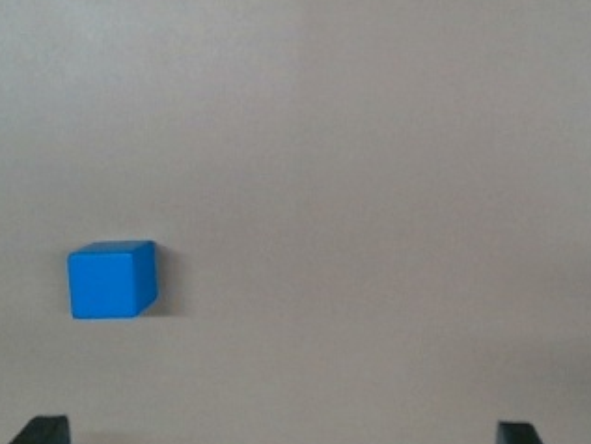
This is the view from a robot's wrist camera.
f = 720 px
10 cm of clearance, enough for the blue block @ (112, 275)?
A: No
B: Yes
B
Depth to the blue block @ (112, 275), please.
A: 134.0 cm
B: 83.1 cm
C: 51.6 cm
C
